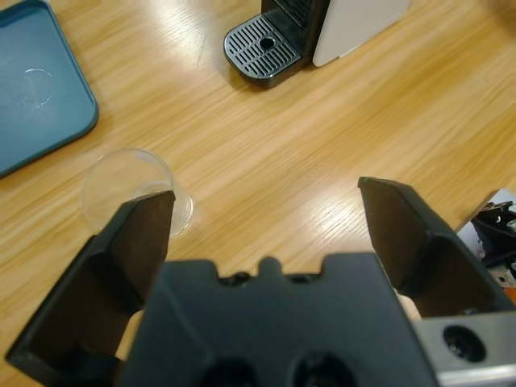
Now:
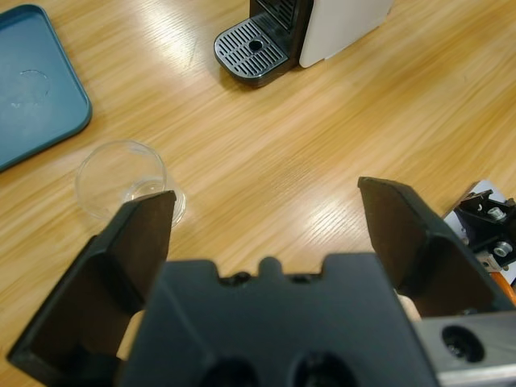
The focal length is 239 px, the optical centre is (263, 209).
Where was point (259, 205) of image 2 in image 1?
[268, 211]
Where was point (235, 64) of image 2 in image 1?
[246, 64]
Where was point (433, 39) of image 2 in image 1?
[454, 36]
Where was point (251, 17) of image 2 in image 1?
[263, 12]
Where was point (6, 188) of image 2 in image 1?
[12, 191]
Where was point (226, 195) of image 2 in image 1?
[235, 201]
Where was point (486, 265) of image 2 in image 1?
[502, 280]
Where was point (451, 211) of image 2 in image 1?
[469, 221]
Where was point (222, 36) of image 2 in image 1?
[232, 33]
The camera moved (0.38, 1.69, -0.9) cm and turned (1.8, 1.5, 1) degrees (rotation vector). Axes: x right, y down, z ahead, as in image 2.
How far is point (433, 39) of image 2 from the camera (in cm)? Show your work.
In image 1: (454, 36)
Lens distortion: too large to triangulate
Estimated depth ≈ 38.1 cm
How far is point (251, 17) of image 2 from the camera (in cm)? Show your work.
In image 1: (263, 12)
Lens distortion: small
With the camera's turn undone = (263, 12) rotated by (-1.8, -1.5, -1) degrees = (254, 24)
Disparity in y = 24 − 17 = 7 px, too small to triangulate
Estimated depth ≈ 32.1 cm
